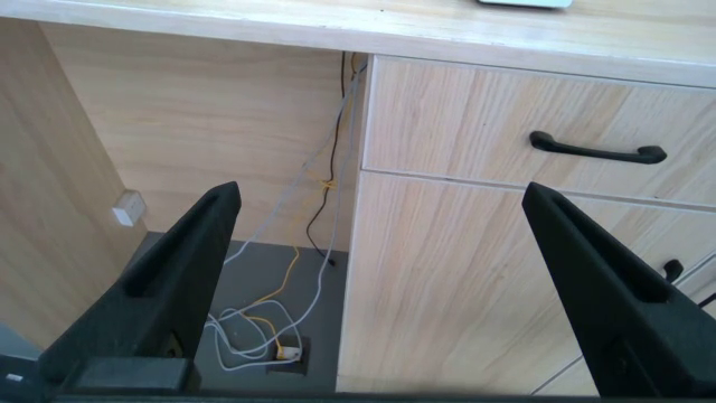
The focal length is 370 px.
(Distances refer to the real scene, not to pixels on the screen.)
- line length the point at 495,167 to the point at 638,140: 5 inches.
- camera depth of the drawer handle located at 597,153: 12 inches.
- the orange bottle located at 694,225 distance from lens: Not found.
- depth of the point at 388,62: 11 inches.
